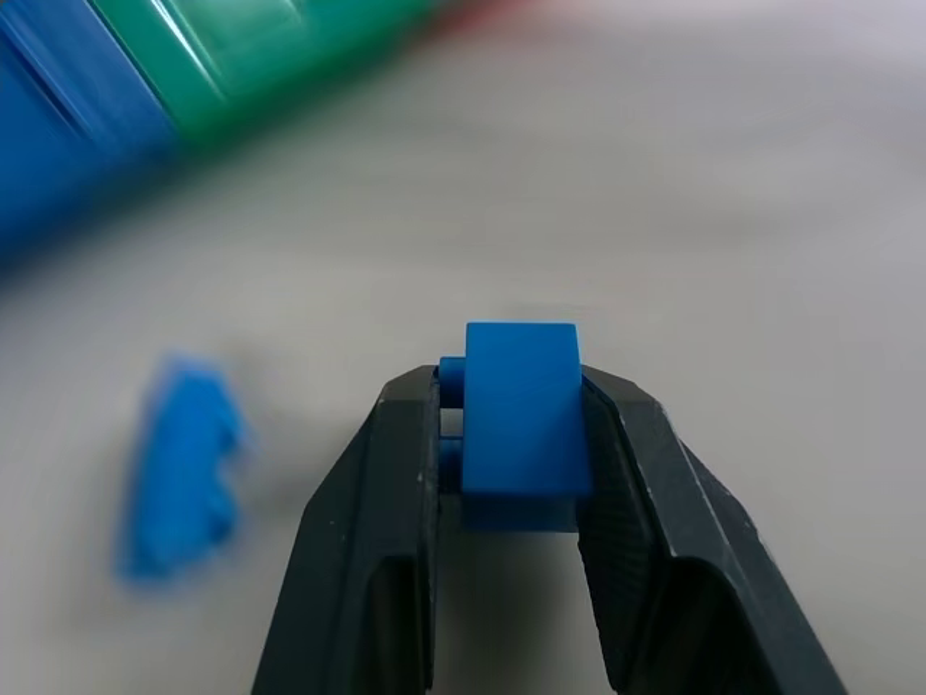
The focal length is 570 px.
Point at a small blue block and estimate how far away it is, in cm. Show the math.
Position in the image: (518, 419)
Edge pixels: (513, 322), (517, 531)
Apparent size = sqrt((517 - 513)^2 + (531 - 322)^2) = 209 px
Physical size ≈ 3.2 cm
Depth = focal length * physical size / apparent size = 570 * 3.2 / 209 = 8.7 cm
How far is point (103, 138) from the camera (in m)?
0.121
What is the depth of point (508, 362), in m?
0.088
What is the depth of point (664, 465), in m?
0.066
